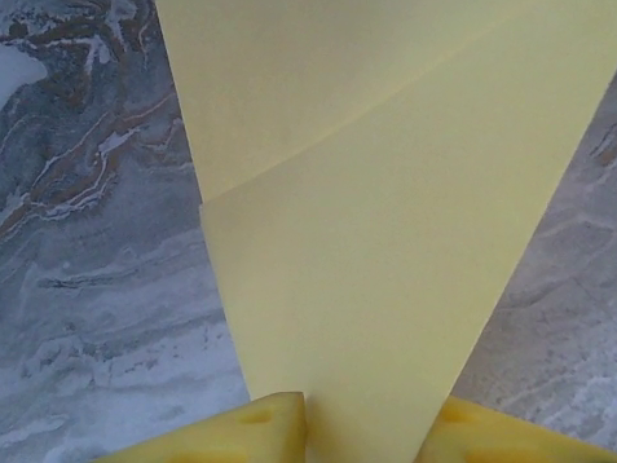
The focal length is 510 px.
<question>Give me the depth of the surface at (326, 241). Use centimeters.</question>
<answer>10 centimetres</answer>
<question>Now determine: the surface at (433, 229) or the surface at (198, 109), which is farther from the camera?</question>
<answer>the surface at (198, 109)</answer>
<question>Range to the surface at (205, 89), in centimeters?</question>
<answer>12 centimetres</answer>
<question>how far the surface at (433, 229) from the surface at (326, 241)
Use centimeters.</question>
<answer>2 centimetres</answer>
<question>What's the z-distance of the surface at (560, 221) from the camera, in centimeters?</question>
<answer>10 centimetres</answer>
<question>Determine whether the surface at (5, 408) is located at a distance greater than 20 centimetres from the camera. Reply YES or NO.</question>
<answer>NO</answer>
<question>Say how far the surface at (205, 89) is from the surface at (233, 295). Use centimeters.</question>
<answer>5 centimetres</answer>
<question>I want to know how far the surface at (5, 408) is from the surface at (198, 109). Use centimeters.</question>
<answer>9 centimetres</answer>
